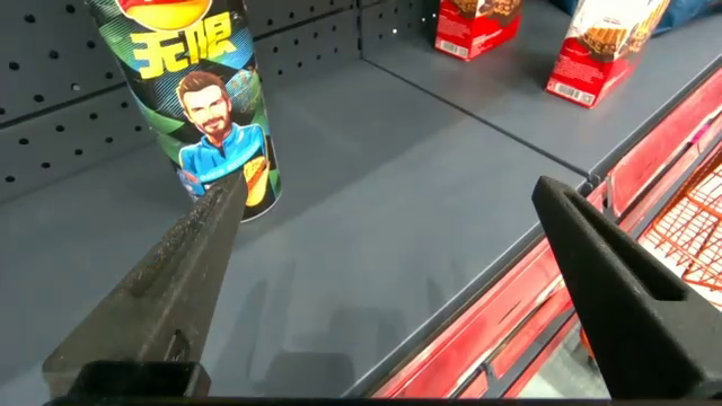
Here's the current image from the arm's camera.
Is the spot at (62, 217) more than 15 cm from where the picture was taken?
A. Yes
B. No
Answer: A
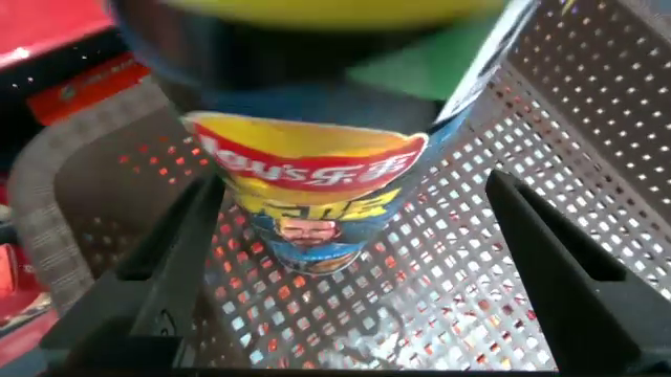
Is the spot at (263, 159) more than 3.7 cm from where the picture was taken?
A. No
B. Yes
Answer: B
